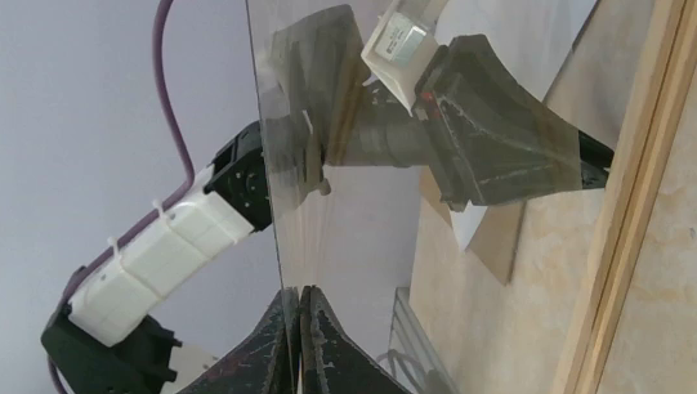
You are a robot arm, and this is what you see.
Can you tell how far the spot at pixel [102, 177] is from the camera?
About 78.6cm.

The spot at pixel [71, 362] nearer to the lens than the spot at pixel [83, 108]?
Yes.

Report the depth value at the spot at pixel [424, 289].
About 78.4cm.

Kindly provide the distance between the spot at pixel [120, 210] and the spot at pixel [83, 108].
About 15.4cm.

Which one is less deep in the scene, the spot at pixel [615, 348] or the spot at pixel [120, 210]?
The spot at pixel [615, 348].

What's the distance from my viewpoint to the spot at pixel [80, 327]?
About 45.9cm.

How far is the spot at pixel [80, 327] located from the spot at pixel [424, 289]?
About 46.7cm.

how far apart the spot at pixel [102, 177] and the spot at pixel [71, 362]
About 39.0cm.

